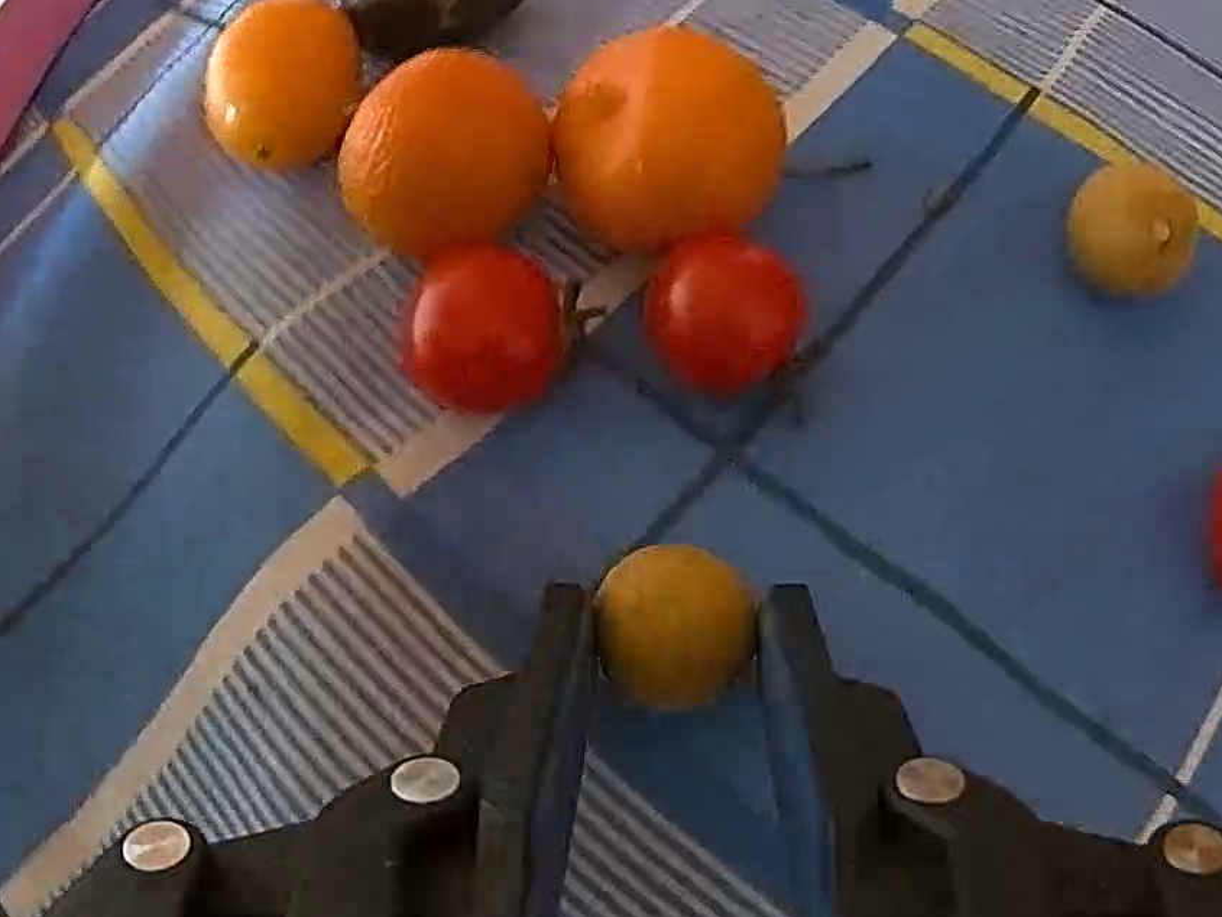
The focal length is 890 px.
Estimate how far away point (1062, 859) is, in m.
0.07
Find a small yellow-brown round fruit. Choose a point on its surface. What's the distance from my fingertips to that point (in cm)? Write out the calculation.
Where the fingertips would meet: at (682, 619), depth ≈ 12.9 cm
Small yellow-brown round fruit: at (676, 619), depth ≈ 11.2 cm
Ahead = object depth - fingertip depth = 11.2 - 12.9 = -1.7 cm
Right of the fingertips ≈ -0.1 cm
Down from the fingertips ≈ -0.5 cm
Distance = √(ahead² + right² + down²) = √((-1.7)² + (-0.1)² + (-0.5)²) = 1.8 cm
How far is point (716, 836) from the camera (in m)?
0.12
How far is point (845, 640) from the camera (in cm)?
13.1
